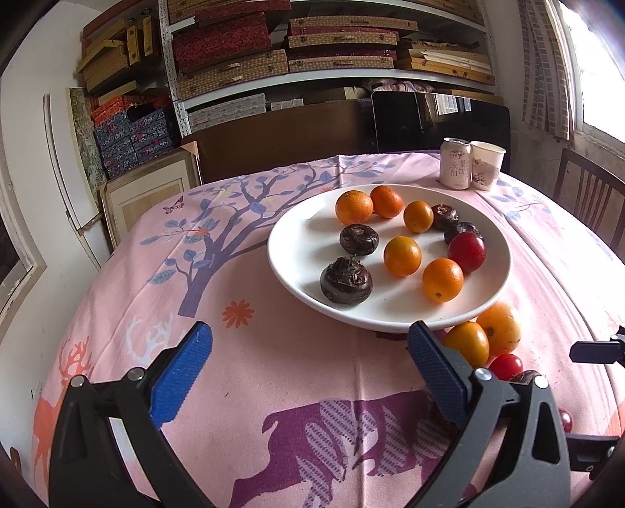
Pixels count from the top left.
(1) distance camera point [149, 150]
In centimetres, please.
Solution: The camera is 100.5 centimetres from point [149, 150].
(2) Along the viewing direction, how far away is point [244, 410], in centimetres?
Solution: It's about 13.9 centimetres away.
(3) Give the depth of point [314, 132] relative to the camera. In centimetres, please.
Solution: It's roughly 102.7 centimetres from the lens.
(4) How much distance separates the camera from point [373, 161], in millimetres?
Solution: That's 516 millimetres.
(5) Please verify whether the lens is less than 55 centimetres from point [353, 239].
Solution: Yes.
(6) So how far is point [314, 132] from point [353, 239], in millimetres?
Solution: Best guess: 977 millimetres.
